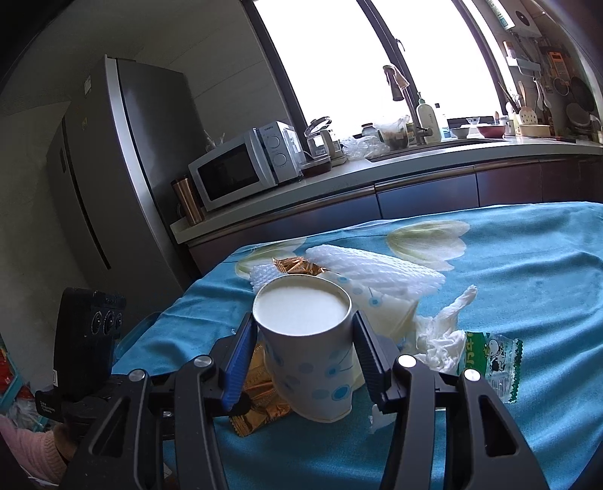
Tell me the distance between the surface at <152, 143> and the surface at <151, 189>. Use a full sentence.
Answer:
The segment joining the surface at <152, 143> and the surface at <151, 189> has a length of 22.5 cm.
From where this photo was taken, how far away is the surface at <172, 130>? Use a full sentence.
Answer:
In this image, the depth of the surface at <172, 130> is roughly 85.2 cm.
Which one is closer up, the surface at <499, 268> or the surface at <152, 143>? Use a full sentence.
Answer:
Of the surface at <499, 268> and the surface at <152, 143>, the camera is closer to the surface at <499, 268>.
